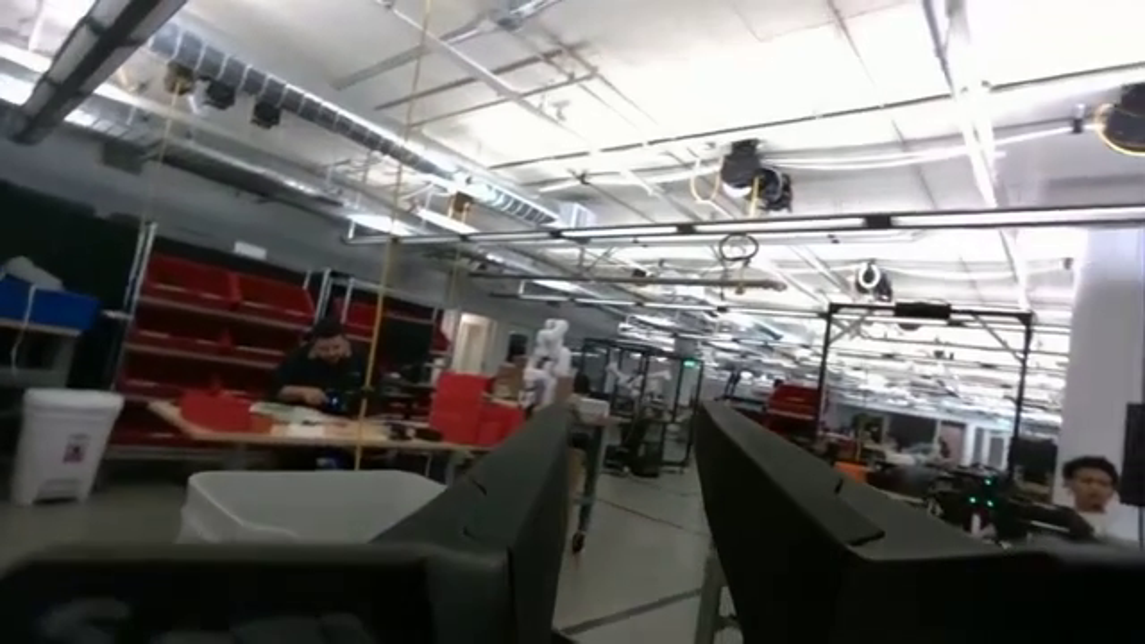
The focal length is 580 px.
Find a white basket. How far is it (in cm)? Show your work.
Position in the image: (68, 414)
Edge pixels: (59, 498), (74, 390)
Size in pixels = sqrt((74 - 59)^2 + (498 - 390)^2) = 109 px
True size ≈ 55.4 cm
Distance from the camera = focal length * true size / size in pixels = 580 * 55.4 / 109 = 294.8 cm
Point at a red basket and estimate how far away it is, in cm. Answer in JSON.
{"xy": [188, 283], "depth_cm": 347.2}
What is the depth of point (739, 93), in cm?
321.0
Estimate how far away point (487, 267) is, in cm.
499.5
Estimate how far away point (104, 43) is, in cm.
233.0
